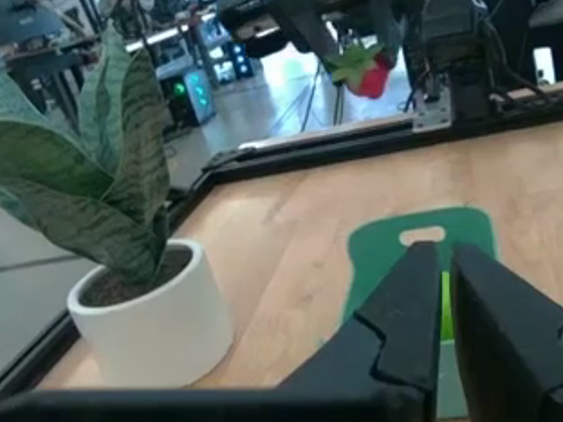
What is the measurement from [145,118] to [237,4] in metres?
0.11

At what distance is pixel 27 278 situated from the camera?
303.4 centimetres

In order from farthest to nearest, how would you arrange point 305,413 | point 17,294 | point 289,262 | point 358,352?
point 17,294 > point 289,262 > point 358,352 > point 305,413

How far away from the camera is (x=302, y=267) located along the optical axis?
1.739ft

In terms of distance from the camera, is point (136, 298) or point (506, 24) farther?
point (506, 24)

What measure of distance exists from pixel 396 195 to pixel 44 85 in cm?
389.0

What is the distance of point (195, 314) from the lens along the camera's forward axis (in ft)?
1.39

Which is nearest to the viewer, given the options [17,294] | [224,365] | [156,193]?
[156,193]

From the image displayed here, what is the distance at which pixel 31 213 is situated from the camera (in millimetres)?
370

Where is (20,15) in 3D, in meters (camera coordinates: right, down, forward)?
(-1.698, -1.309, 4.167)

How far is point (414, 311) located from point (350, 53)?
12.32 inches

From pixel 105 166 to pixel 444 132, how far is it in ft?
1.50

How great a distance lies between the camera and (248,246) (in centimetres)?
61.1

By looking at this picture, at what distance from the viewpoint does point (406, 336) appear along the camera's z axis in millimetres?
69

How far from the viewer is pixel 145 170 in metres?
0.38

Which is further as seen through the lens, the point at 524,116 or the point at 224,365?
the point at 524,116

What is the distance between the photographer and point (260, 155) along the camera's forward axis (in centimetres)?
84.7

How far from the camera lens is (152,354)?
0.41m

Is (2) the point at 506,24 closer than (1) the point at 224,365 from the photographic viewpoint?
No

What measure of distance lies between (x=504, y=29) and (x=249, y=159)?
1.791ft

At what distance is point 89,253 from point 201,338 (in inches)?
3.70

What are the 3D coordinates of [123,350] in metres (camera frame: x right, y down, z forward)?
(-0.098, 0.089, 0.408)

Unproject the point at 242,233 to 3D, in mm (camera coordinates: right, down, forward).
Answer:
(-38, 23, 646)
